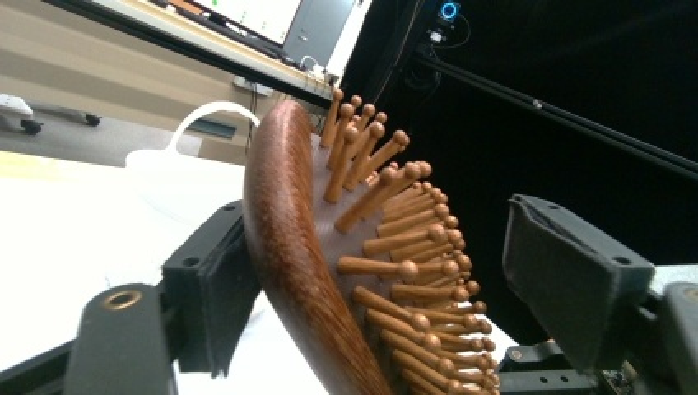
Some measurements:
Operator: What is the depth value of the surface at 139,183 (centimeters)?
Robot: roughly 23.5 centimeters
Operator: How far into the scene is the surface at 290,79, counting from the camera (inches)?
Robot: roughly 59.5 inches
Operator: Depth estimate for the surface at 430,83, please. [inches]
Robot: roughly 60.5 inches
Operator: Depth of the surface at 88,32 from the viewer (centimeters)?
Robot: roughly 111.0 centimeters
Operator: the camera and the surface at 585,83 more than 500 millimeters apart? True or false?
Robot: true
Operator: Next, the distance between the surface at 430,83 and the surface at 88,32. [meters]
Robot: roughly 1.244 meters
